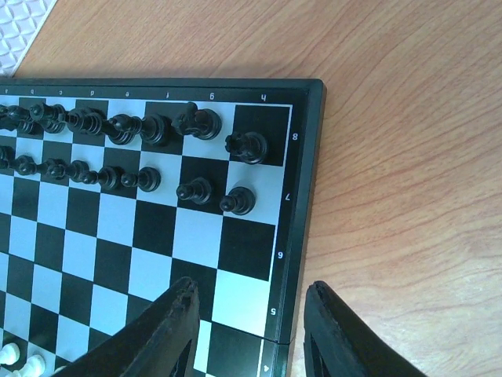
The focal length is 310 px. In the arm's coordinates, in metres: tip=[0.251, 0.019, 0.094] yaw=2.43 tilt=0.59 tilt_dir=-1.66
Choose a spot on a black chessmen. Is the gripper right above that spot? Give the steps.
Black chessmen: pixel (201, 123)
Going straight down, the gripper lands at: (305, 247)
Offset right in the picture ≈ -0.052 m
Offset up in the picture ≈ 0.066 m
Picture right, in the arm's axes = (cos(yaw), sin(yaw)) = (cos(2.43), sin(2.43)) = (-0.757, 0.653)
Picture up, in the arm's axes = (-sin(yaw), cos(yaw)) = (-0.653, -0.757)
Move = offset right · picture right + offset up · picture up = -0.052 · (-0.757, 0.653) + 0.066 · (-0.653, -0.757) = (-0.004, -0.084) m
New position = tip + move = (0.251, 0.019) + (-0.004, -0.084) = (0.247, -0.065) m
Distance to move = √((-0.004)² + (-0.084)²) = 0.084 m
Lined up (within 0.02 m)? 0.084 ≥ 0.02, so no
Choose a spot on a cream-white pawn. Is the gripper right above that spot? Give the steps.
Cream-white pawn: pixel (12, 349)
Going straight down, the gripper lands at: (305, 247)
Offset right in the picture ≈ -0.232 m
Offset up in the picture ≈ -0.096 m
Picture right, in the arm's axes = (cos(yaw), sin(yaw)) = (cos(2.43), sin(2.43)) = (-0.757, 0.653)
Picture up, in the arm's axes = (-sin(yaw), cos(yaw)) = (-0.653, -0.757)
Move = offset right · picture right + offset up · picture up = -0.232 · (-0.757, 0.653) + (-0.096) · (-0.653, -0.757) = (0.238, -0.079) m
New position = tip + move = (0.251, 0.019) + (0.238, -0.079) = (0.489, -0.060) m
Distance to move = √(0.238² + (-0.079)²) = 0.251 m
Lined up (within 0.02 m)? 0.251 ≥ 0.02, so no
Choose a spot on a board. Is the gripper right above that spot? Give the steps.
Board: pixel (91, 253)
Going straight down, the gripper lands at: (305, 247)
Offset right in the picture ≈ -0.150 m
Offset up in the picture ≈ -0.014 m
Picture right, in the arm's axes = (cos(yaw), sin(yaw)) = (cos(2.43), sin(2.43)) = (-0.757, 0.653)
Picture up, in the arm's axes = (-sin(yaw), cos(yaw)) = (-0.653, -0.757)
Move = offset right · picture right + offset up · picture up = -0.150 · (-0.757, 0.653) + (-0.014) · (-0.653, -0.757) = (0.123, -0.087) m
New position = tip + move = (0.251, 0.019) + (0.123, -0.087) = (0.374, -0.068) m
Distance to move = √(0.123² + (-0.087)²) = 0.151 m
Lined up (within 0.02 m)? 0.151 ≥ 0.02, so no
